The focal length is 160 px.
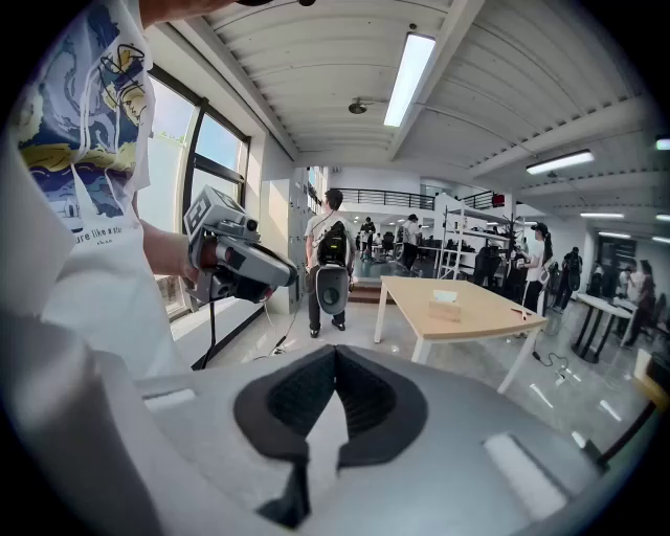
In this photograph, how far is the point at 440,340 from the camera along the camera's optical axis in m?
0.58

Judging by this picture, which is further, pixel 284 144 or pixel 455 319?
pixel 284 144

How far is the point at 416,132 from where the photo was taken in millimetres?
1935

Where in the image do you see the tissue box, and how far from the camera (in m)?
[447,307], 0.674 m

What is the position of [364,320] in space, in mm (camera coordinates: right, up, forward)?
(401, -764, 2138)

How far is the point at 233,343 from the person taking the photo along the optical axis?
1.47m

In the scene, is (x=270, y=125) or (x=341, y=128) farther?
(x=341, y=128)

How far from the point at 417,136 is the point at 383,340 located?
318.0 centimetres

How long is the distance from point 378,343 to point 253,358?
1.33 m

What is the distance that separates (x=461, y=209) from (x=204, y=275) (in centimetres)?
348.5

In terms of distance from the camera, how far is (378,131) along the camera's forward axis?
6.781 feet

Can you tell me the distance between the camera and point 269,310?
7.168 feet

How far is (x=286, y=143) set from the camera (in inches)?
89.05

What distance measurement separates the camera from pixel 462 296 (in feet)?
3.35

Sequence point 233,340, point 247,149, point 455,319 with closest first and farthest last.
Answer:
point 455,319 → point 233,340 → point 247,149

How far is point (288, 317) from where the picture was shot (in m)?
2.10

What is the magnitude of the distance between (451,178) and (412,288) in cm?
316.6

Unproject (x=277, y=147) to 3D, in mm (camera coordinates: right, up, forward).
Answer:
(-976, 2003, 2192)
